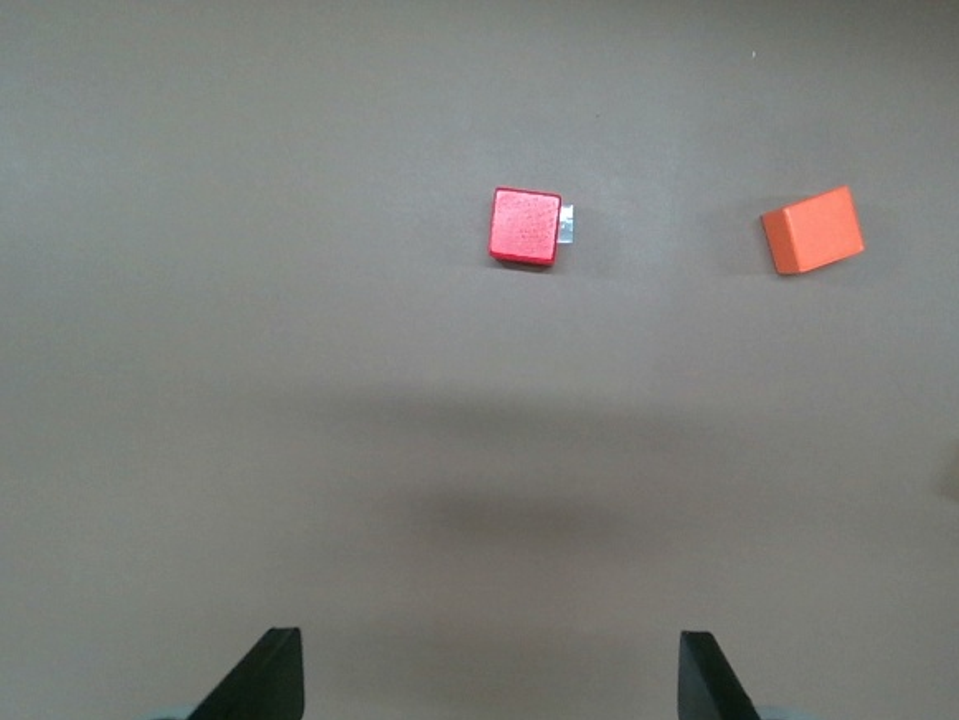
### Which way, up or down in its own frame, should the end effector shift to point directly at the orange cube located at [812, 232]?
It's up in the gripper's frame.

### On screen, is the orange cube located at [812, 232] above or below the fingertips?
In the picture, the orange cube located at [812, 232] is above the fingertips.

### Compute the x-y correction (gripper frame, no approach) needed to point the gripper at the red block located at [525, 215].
Move 4 millimetres right and 172 millimetres up.

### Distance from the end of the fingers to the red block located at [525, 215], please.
Something like 361 millimetres.

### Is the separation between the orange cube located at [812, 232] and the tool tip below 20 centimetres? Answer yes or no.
no

